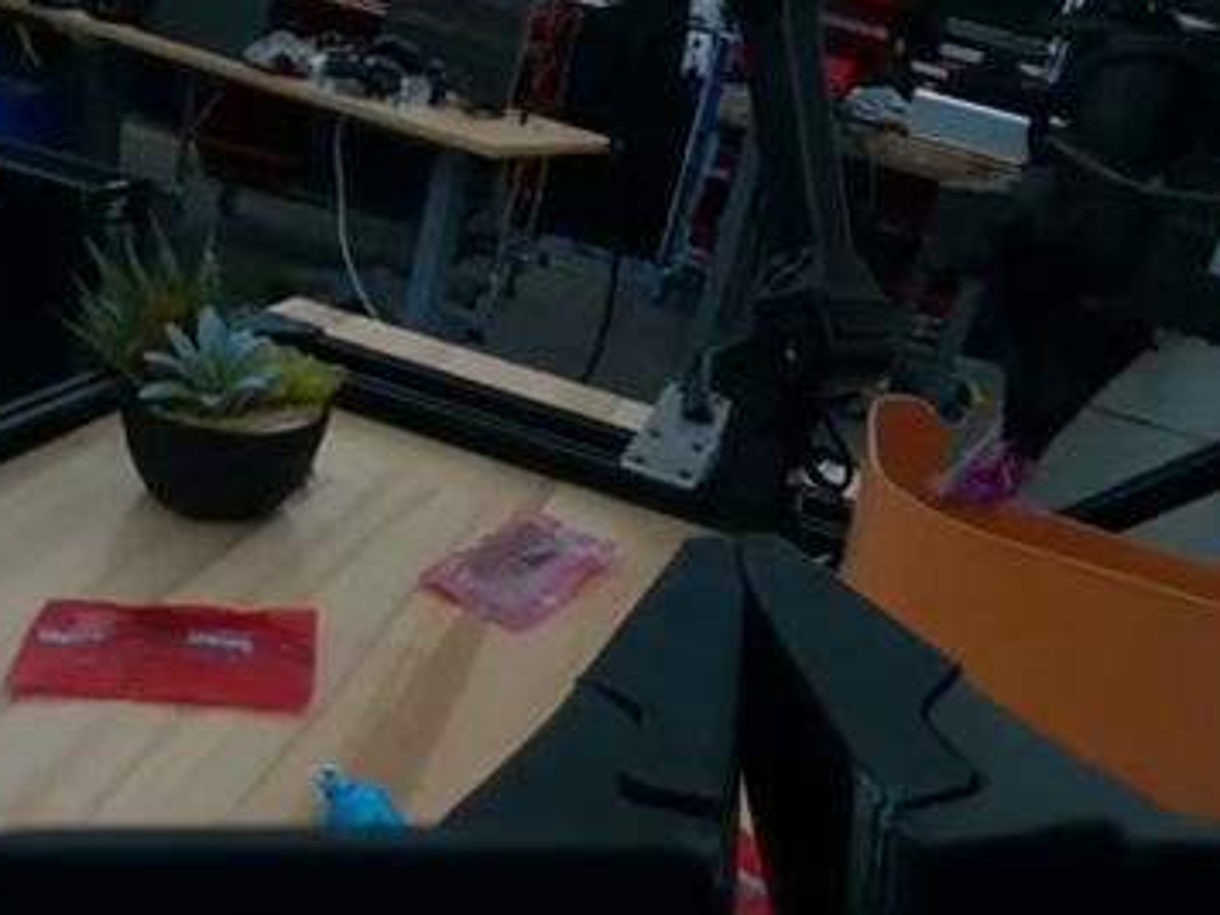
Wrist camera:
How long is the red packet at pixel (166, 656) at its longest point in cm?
~11.1 centimeters.
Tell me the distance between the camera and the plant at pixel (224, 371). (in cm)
~51.5 centimeters.
